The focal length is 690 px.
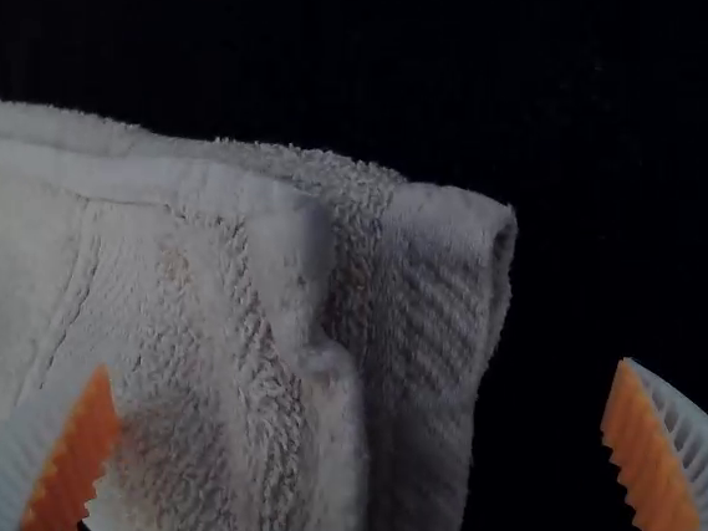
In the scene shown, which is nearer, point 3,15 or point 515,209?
point 515,209

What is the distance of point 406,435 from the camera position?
118 millimetres

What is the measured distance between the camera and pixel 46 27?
206mm

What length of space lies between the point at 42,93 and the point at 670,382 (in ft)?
0.652

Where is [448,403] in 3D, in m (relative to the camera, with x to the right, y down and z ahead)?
(0.017, 0.024, 0.118)

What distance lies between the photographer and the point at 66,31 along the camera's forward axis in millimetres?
199

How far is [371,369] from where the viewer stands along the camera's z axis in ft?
0.391

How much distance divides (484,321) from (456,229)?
17mm

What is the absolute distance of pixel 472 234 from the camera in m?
0.117

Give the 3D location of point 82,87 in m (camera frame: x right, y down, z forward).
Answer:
(-0.083, -0.055, 0.190)

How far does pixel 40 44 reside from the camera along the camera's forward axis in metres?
0.205

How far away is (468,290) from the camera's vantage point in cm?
11.8

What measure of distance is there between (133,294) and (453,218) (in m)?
0.067

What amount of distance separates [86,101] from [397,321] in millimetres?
126

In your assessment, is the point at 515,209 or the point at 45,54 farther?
the point at 45,54

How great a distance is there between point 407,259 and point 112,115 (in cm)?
10.7

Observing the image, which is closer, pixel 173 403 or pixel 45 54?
pixel 173 403

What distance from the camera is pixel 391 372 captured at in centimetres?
11.9

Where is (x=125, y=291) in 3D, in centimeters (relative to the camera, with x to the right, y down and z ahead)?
(-4.8, 0.5, 13.9)

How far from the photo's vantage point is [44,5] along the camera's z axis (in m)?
0.209
